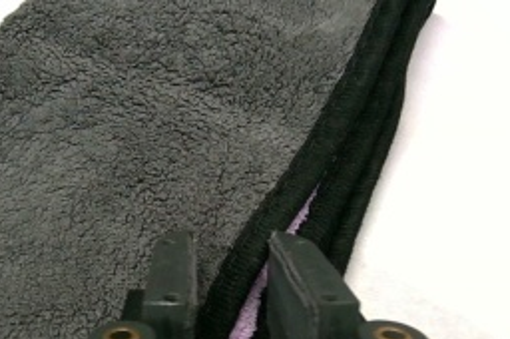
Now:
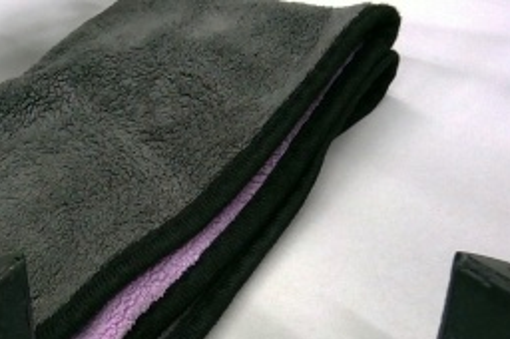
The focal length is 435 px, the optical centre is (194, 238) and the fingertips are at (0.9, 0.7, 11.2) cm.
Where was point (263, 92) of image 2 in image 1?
[321, 17]
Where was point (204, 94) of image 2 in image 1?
[252, 27]
